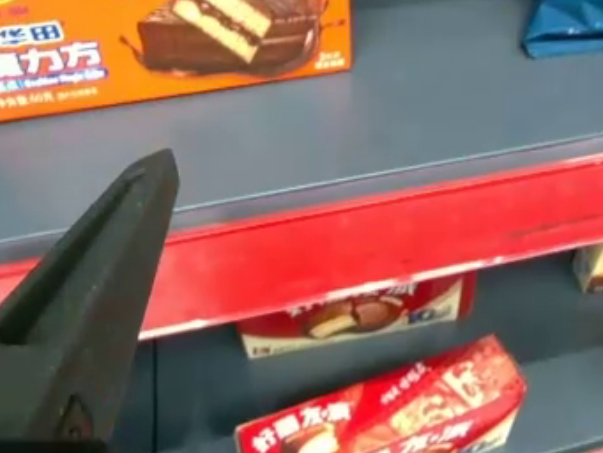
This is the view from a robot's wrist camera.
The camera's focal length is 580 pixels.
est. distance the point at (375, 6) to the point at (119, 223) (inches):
10.9
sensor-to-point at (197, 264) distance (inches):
9.2
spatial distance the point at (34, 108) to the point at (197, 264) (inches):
4.5
